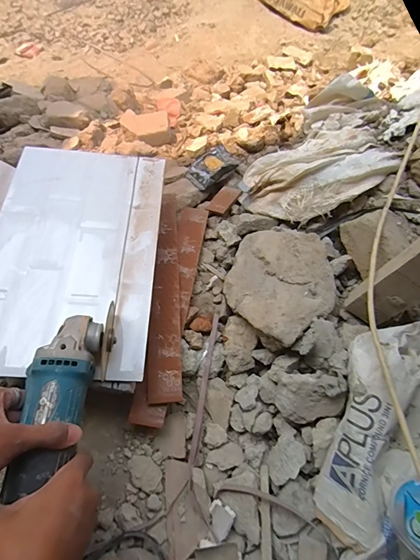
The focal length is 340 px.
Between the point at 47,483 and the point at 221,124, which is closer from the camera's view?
the point at 47,483

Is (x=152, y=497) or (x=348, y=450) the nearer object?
(x=348, y=450)

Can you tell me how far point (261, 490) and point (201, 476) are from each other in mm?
83

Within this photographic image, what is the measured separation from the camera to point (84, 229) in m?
0.540

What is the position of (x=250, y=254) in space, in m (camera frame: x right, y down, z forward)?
(0.069, -0.044, 0.581)

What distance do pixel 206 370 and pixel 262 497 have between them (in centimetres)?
18.5

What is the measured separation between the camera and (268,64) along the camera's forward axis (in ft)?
3.916

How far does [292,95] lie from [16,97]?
77.7 cm

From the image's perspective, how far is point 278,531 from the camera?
17.29 inches

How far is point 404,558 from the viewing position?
0.387 metres

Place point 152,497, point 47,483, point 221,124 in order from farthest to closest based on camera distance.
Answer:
1. point 221,124
2. point 152,497
3. point 47,483

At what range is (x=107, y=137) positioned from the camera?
88.7 centimetres

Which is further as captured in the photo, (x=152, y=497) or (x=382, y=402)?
(x=152, y=497)

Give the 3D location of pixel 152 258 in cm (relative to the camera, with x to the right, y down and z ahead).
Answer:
(-9.1, -3.3, 52.7)

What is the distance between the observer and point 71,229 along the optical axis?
53.6 centimetres

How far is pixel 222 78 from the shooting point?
3.750ft

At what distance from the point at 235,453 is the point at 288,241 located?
0.335 meters

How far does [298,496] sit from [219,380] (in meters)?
0.187

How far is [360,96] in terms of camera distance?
63.7 centimetres

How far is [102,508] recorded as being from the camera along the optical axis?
469 millimetres

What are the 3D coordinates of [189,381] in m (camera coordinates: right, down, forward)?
(-0.034, 0.165, 0.548)

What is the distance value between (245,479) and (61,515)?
0.826ft

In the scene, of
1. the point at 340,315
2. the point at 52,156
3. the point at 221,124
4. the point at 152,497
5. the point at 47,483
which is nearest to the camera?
the point at 47,483
